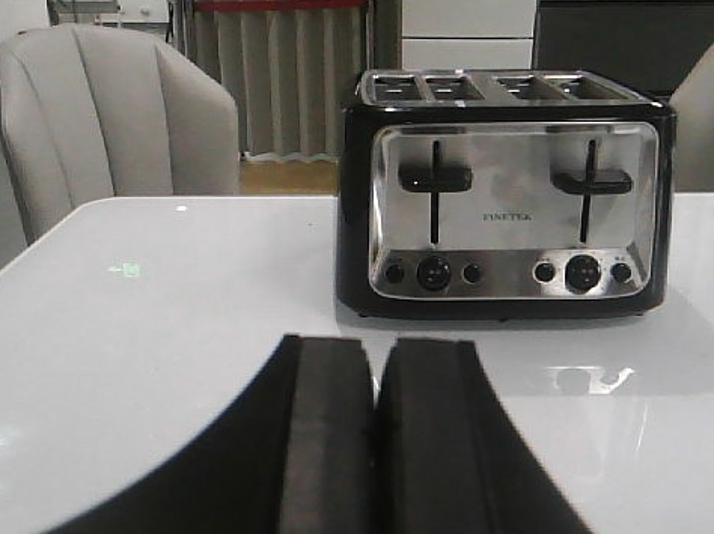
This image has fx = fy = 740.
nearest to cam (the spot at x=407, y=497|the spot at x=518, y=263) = The spot at x=407, y=497.
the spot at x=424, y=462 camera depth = 8.5 centimeters.
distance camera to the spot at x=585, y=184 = 53.2 centimeters.
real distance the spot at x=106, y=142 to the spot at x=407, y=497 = 154.2 centimeters.
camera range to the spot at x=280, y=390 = 10.1 centimeters.
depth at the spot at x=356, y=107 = 54.8 centimeters.
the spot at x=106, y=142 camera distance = 150.7 centimeters.
